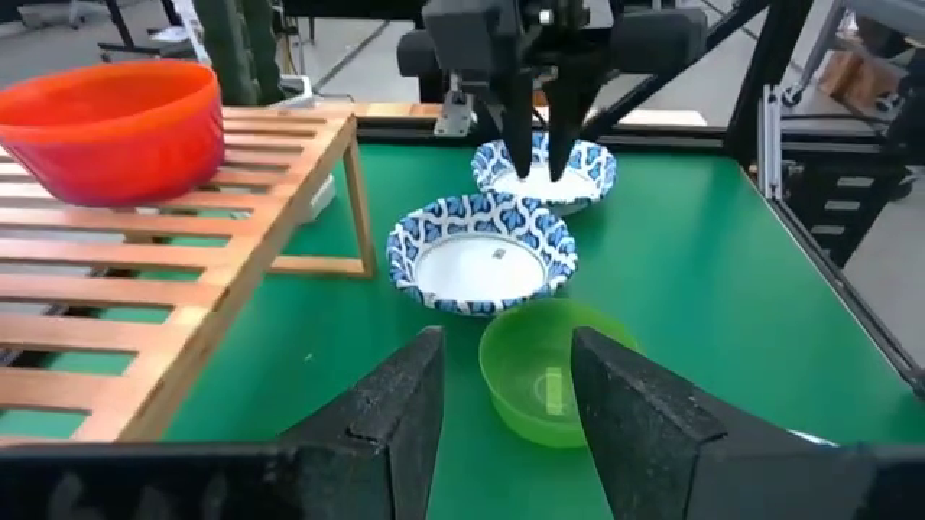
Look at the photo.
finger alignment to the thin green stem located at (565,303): Not in this picture
green bowl in view: Yep
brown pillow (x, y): Brown pillow not visible
